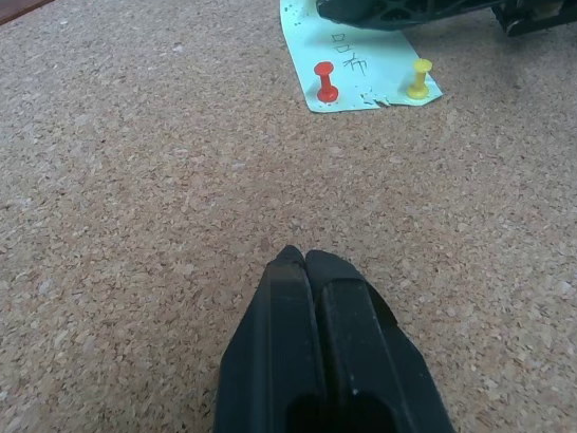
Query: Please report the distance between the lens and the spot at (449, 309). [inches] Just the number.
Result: 4.0
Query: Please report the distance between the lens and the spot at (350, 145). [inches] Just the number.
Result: 5.4
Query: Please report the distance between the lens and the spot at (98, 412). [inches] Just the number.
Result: 3.3
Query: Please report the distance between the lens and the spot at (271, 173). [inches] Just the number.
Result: 5.0
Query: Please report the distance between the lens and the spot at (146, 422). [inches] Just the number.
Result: 3.3
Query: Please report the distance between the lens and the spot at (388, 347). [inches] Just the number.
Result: 2.5
